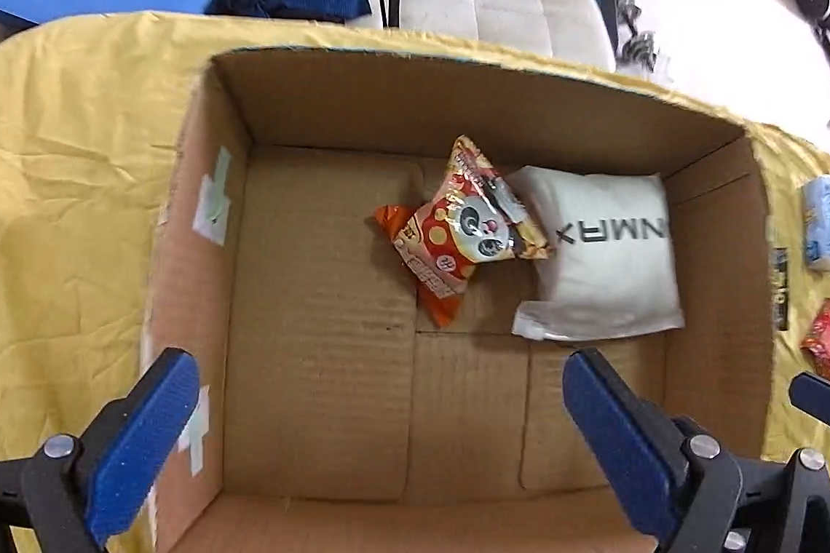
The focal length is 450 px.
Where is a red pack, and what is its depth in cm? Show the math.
Pixel: (474, 220)
Opposite edges: (405, 263), (511, 191)
Size in pixels = √((511 − 405)² + (263 − 191)²) = 128 px
Actual size ≈ 7.3 cm
Distance from the camera = focal length × actual size / size in pixels = 450 × 7.3 / 128 = 25.7 cm
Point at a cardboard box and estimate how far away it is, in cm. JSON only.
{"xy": [360, 450], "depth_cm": 25.4}
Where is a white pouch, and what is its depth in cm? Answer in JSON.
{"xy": [607, 283], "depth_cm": 23.2}
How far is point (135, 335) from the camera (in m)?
0.267
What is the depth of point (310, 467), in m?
0.249
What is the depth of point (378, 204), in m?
0.291
